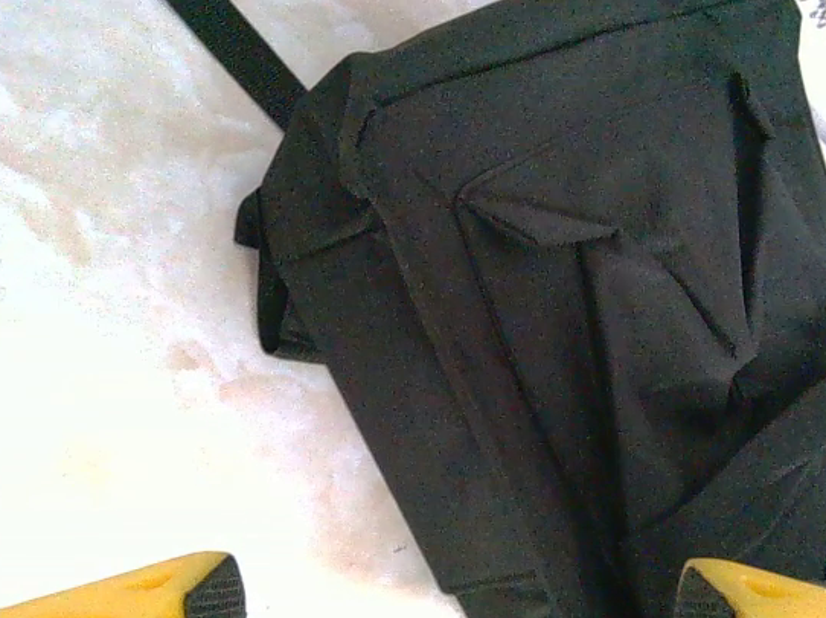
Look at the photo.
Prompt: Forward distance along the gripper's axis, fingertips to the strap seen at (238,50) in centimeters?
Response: 23.4 cm

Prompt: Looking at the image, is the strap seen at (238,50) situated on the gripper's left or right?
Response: left

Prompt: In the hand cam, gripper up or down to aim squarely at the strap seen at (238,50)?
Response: up

